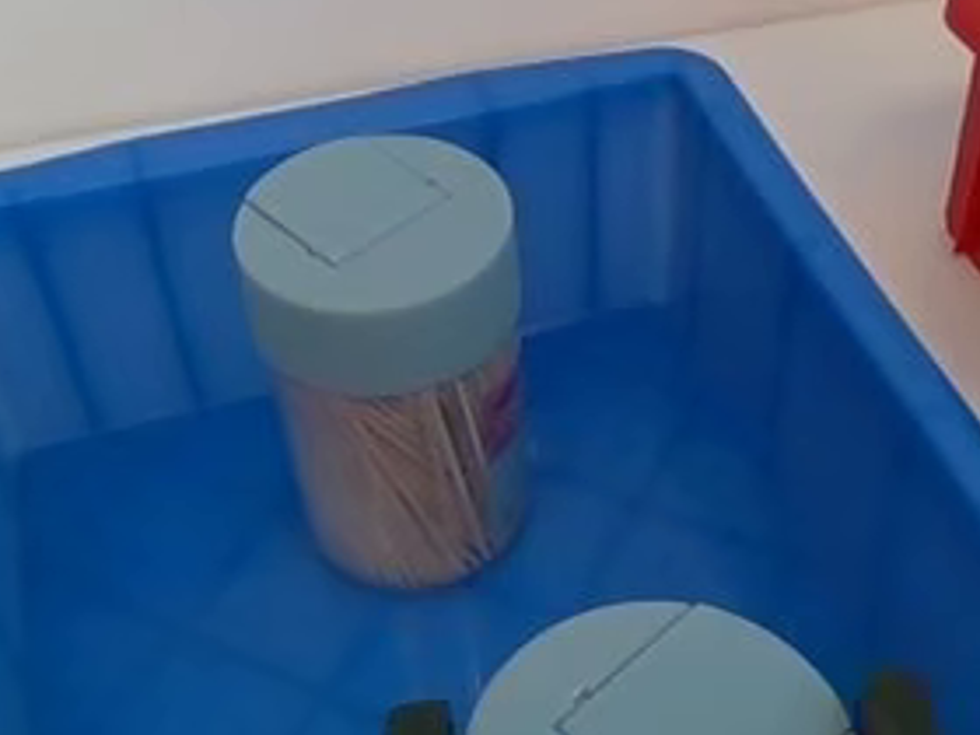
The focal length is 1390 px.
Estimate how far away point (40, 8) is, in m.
0.360
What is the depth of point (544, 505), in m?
0.289
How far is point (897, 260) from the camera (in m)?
0.360
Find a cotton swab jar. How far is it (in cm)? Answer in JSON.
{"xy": [372, 239], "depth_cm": 22.7}
